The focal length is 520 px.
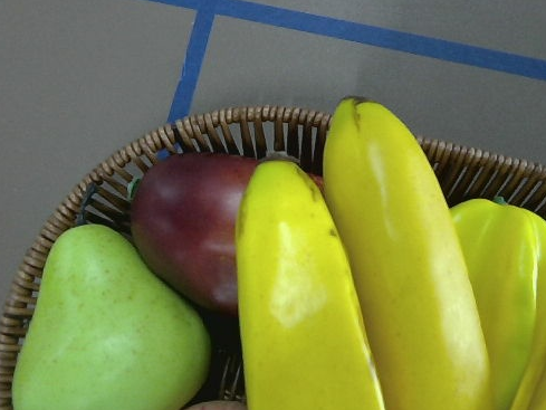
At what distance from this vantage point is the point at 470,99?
0.26 metres

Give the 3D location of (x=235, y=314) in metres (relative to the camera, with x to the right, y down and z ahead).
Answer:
(-0.015, 0.042, 0.201)

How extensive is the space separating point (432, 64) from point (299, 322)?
0.555ft

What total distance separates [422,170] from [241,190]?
0.223 feet

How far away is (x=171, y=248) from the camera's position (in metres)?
0.20

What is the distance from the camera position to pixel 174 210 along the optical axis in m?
0.20

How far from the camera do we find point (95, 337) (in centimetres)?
18.9

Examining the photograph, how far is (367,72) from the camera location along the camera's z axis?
10.32 inches

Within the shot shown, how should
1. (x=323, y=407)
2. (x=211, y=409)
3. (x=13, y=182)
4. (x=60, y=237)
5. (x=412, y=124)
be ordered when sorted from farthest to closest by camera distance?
(x=13, y=182)
(x=412, y=124)
(x=60, y=237)
(x=211, y=409)
(x=323, y=407)

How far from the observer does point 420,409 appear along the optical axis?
14.9 cm

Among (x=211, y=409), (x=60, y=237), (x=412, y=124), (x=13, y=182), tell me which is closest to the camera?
(x=211, y=409)

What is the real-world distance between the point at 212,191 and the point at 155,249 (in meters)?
0.03

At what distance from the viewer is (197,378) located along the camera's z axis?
0.20 meters

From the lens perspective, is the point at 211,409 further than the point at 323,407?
Yes

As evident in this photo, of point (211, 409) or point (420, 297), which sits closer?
point (420, 297)

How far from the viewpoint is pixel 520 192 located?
0.698 ft

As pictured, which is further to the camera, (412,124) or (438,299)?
(412,124)

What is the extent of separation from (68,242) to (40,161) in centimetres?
8.9

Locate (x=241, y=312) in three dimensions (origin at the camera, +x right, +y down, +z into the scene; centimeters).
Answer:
(-1.0, 3.3, 16.2)

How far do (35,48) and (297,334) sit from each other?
228 millimetres

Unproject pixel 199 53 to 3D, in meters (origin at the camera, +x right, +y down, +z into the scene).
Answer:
(-0.039, -0.081, 0.273)

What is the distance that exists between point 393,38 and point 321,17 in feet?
0.13

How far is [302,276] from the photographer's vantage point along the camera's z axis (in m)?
0.15
